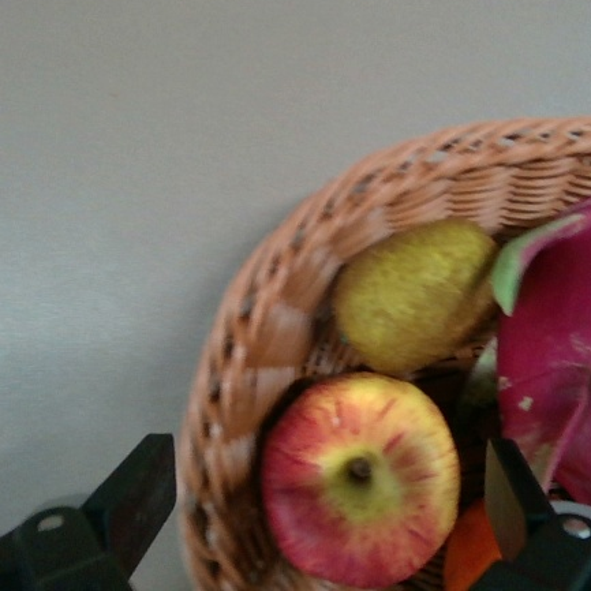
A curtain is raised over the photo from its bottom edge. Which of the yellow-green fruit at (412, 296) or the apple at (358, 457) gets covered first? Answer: the apple
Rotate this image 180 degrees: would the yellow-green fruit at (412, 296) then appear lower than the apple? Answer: yes
